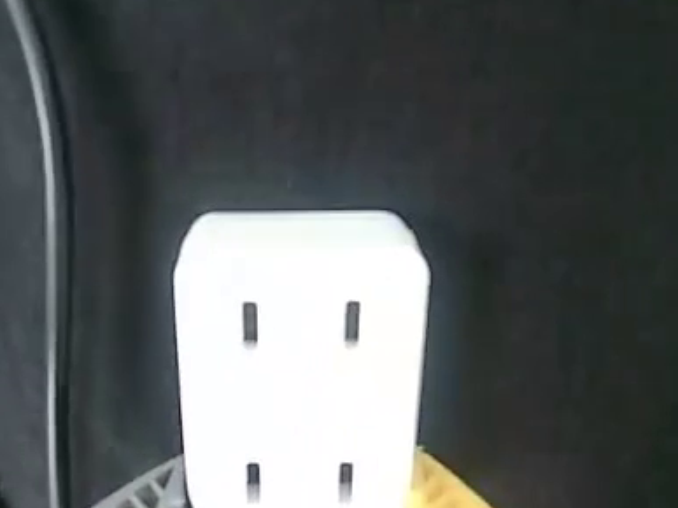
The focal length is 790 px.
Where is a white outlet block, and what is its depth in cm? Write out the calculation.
Location: (298, 303)
Edge pixels: (181, 405), (417, 405)
Apparent size = 417 - 181 = 236 px
Real size: about 3.0 cm
Distance = focal length * real size / apparent size = 790 * 3.0 / 236 = 10.0 cm
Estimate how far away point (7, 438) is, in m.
0.12
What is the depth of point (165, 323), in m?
0.12
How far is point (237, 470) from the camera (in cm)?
10.4
